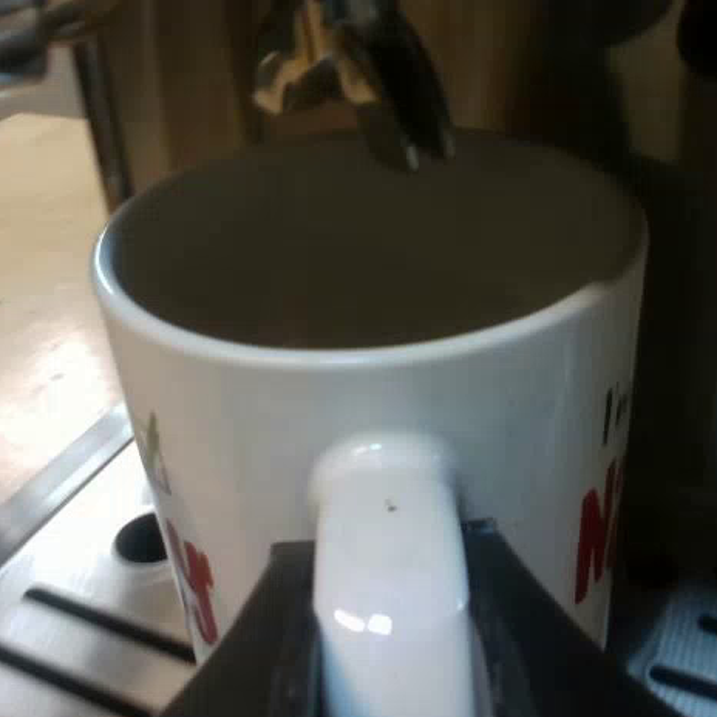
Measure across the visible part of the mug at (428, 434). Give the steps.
Real span ~ 7.2 cm
Edges: (135, 434), (626, 434)
Span in the image = 626 - 135 = 491 px
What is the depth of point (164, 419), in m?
0.125
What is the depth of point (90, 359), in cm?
39.5
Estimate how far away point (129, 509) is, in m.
0.233
